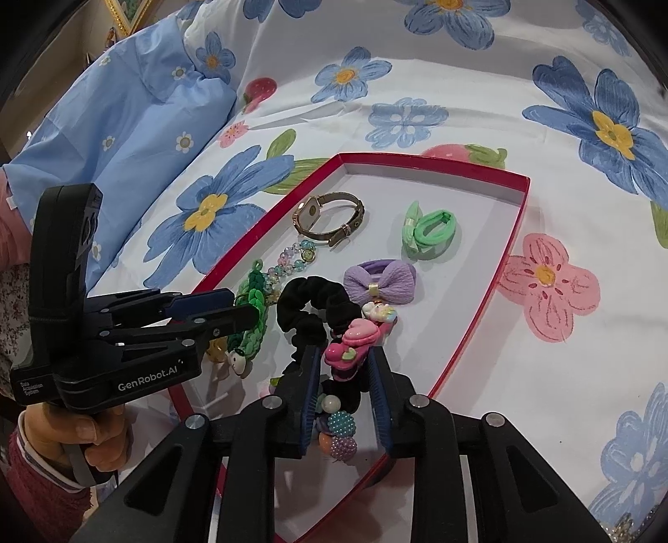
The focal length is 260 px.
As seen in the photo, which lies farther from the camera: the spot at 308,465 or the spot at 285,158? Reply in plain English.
The spot at 285,158 sits farther back.

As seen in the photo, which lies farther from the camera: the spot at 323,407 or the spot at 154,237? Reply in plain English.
The spot at 154,237 sits farther back.

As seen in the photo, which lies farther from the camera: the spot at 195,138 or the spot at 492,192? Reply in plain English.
The spot at 195,138 sits farther back.

